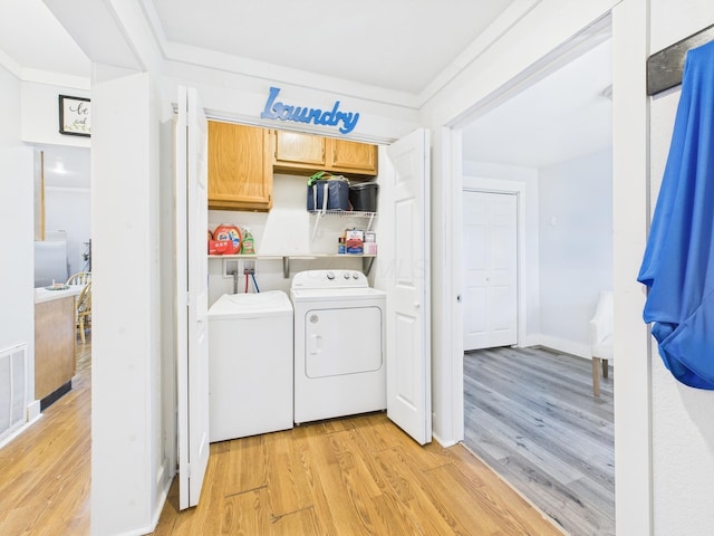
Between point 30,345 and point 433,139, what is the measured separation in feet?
10.4

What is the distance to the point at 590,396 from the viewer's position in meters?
2.71

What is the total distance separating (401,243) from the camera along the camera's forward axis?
225 cm

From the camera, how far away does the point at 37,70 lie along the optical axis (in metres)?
2.19

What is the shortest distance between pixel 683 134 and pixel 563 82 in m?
1.67

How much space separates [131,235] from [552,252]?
14.7 ft

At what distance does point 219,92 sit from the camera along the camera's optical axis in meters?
1.86

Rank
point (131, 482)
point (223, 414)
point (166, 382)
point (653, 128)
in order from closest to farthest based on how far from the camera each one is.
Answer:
1. point (653, 128)
2. point (131, 482)
3. point (166, 382)
4. point (223, 414)

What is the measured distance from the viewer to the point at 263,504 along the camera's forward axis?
1564mm

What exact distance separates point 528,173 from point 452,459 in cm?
379

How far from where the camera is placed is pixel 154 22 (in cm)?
153

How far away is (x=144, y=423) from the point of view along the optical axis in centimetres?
140

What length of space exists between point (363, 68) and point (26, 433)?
3.28 metres

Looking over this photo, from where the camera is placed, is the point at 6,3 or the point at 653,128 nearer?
the point at 653,128

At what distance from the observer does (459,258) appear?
6.74 feet

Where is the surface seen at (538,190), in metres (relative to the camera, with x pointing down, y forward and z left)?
(-1.05, 4.32, -2.46)

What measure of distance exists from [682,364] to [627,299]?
0.26m

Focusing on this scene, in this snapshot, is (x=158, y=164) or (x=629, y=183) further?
(x=158, y=164)

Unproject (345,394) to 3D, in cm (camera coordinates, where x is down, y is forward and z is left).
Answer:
(94, 237, 9)

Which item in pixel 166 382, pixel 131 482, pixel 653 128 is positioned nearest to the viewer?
pixel 653 128

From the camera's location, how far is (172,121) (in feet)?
5.58

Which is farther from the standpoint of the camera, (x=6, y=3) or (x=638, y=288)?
(x=6, y=3)

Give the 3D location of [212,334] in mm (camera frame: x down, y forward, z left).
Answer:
(423, 2027, 922)
